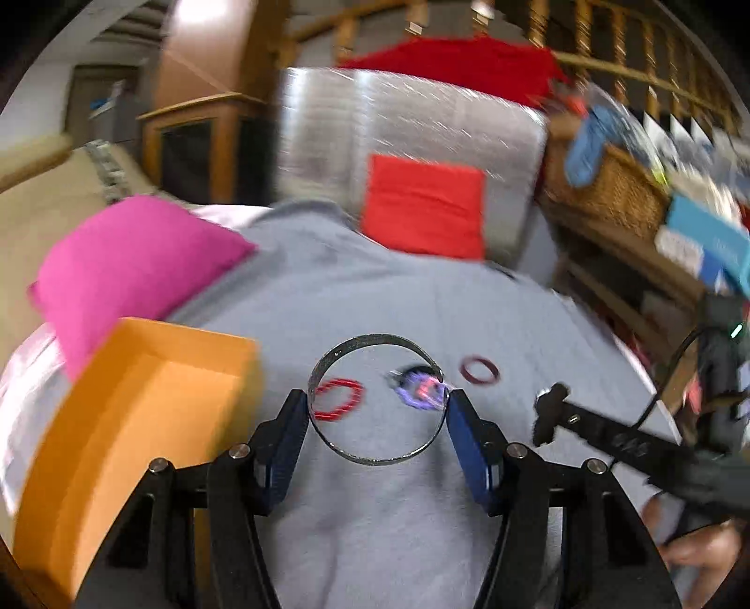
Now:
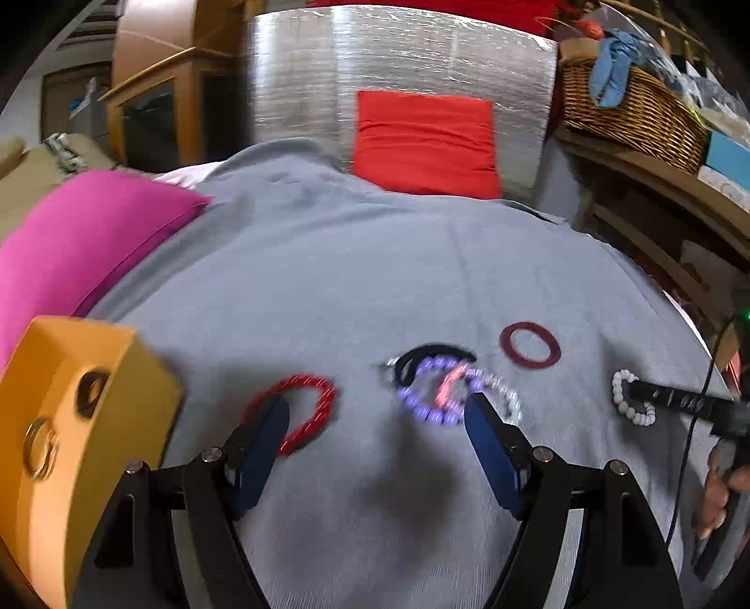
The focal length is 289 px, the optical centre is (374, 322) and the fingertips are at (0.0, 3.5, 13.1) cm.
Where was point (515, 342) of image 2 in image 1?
[469, 368]
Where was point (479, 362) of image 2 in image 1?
[445, 378]
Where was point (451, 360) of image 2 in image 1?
[427, 375]
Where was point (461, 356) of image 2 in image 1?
[433, 374]
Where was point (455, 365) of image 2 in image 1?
[430, 379]
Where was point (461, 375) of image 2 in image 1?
[435, 386]
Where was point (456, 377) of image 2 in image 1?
[431, 386]
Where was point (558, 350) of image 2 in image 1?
[499, 375]
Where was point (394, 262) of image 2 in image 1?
[394, 313]
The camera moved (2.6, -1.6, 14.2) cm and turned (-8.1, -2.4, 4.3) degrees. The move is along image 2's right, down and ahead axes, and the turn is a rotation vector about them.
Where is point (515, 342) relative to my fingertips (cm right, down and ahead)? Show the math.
Same point in image 1: (469, 368)
Lens distortion: too large to triangulate
Depth by eye ≈ 21.3 cm
Right of the camera ≈ 11.4 cm
Down from the camera ≈ 1.6 cm
Offset = (right, down, depth) - fingertips = (11.4, 1.6, 21.3) - (0.0, 3.5, 13.1) = (11.4, -1.9, 8.2) cm
Would the fingertips close on that exact spot? no
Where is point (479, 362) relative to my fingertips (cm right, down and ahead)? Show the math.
Same point in image 1: (445, 378)
Lens distortion: small
With the camera's turn undone = (445, 378) rotated by (8.1, 2.4, -4.3) degrees = (459, 331)
Shift in y = 331 - 362 = -31 px
Pixels from centre = 331 - 322 = 9 px
Depth = (focal length × move down - pixels from centre × move ahead) / shift = (289 × (-1.6) - 9 × 14.2) / (-31) = (-462.4 - 127.8) / (-31) = -590.2 / (-31) = 19.0 cm
Right of the camera ≈ 7.3 cm
Down from the camera ≈ 2.8 cm
Offset = (right, down, depth) - fingertips = (7.3, 2.8, 19.0) - (0.0, 3.5, 13.1) = (7.3, -0.7, 5.9) cm
Would the fingertips close on that exact spot? no
